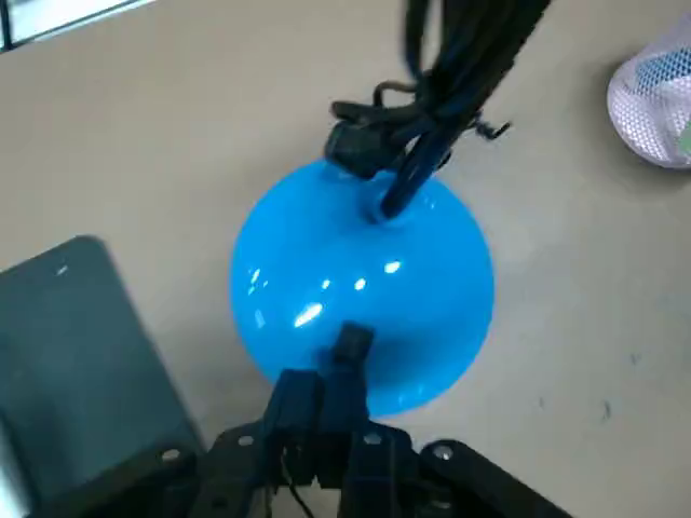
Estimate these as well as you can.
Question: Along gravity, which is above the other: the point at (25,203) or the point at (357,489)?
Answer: point at (357,489)

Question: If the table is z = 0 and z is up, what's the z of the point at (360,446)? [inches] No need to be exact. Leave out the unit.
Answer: 5

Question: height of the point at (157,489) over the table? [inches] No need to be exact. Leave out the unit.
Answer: 5

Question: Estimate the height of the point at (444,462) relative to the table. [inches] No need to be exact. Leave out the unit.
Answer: 5

